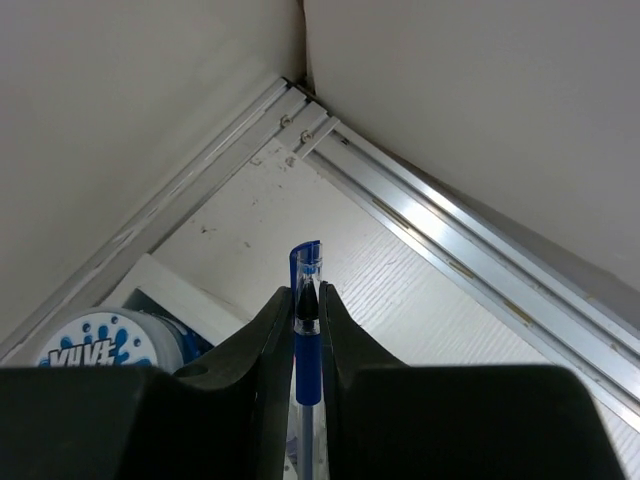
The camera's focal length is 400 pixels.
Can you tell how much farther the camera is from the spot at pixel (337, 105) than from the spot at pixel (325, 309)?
Looks like 29.2cm.
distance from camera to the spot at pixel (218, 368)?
Roughly 7.4cm.
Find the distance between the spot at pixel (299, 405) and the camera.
That's 15.9cm.
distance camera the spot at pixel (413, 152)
Estimated at 37.6cm.
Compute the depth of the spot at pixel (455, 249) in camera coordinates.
34.8cm from the camera.
